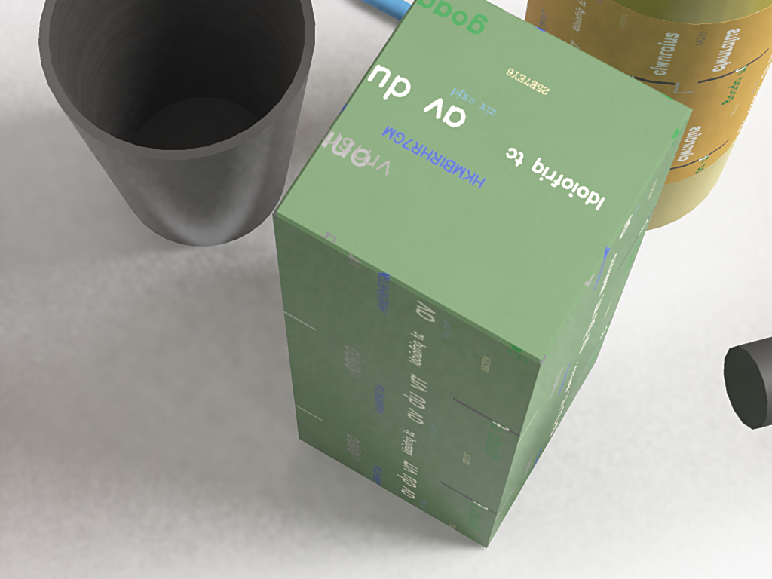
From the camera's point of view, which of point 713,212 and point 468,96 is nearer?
point 468,96

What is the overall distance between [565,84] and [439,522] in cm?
20.5

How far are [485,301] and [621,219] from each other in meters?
0.037

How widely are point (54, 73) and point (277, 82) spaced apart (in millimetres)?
89

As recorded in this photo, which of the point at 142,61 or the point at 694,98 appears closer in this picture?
the point at 694,98

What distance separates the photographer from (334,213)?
0.431m

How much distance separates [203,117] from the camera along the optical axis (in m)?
0.648

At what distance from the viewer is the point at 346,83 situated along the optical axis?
2.157 ft

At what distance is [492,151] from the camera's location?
0.437 meters

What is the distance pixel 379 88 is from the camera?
44.2 centimetres

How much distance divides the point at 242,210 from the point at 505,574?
0.142 meters

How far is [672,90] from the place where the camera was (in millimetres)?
536

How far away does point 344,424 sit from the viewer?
564 millimetres

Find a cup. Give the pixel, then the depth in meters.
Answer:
[185,103], 0.650 meters

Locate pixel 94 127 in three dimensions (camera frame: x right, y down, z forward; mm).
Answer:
(-83, -46, 542)

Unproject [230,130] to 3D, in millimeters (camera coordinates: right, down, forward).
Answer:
(-53, -54, 646)

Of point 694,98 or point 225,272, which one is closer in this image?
point 694,98

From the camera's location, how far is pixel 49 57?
54.9 cm
